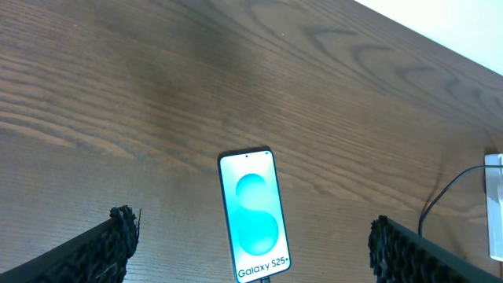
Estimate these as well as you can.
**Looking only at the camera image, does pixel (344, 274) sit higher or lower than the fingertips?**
lower

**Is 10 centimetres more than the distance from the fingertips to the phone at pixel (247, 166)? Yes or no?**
no

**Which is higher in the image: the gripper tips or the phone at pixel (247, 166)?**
the phone at pixel (247, 166)

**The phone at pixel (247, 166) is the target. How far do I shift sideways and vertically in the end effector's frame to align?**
left 0.8 centimetres, then down 9.9 centimetres

